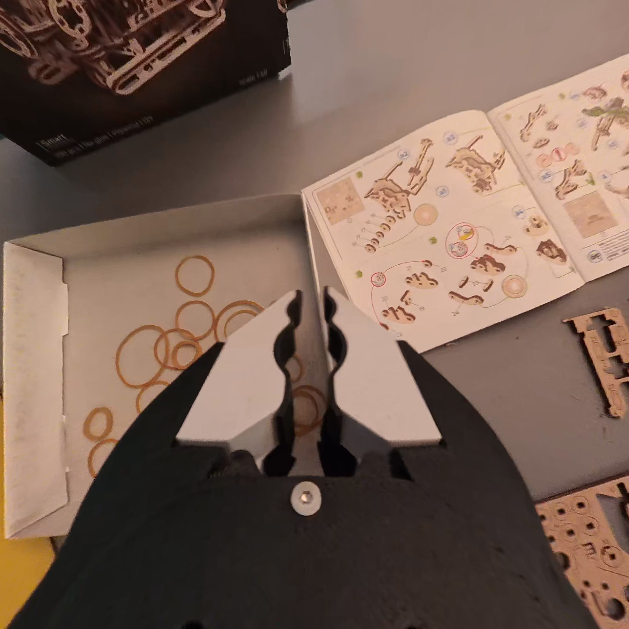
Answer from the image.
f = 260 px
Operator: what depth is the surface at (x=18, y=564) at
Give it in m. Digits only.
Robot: 0.148
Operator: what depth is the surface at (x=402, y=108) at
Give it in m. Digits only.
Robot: 0.201
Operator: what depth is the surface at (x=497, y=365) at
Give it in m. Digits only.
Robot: 0.174
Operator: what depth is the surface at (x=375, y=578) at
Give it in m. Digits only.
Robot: 0.041
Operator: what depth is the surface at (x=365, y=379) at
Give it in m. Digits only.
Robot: 0.081
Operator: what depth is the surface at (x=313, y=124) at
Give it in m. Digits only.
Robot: 0.202
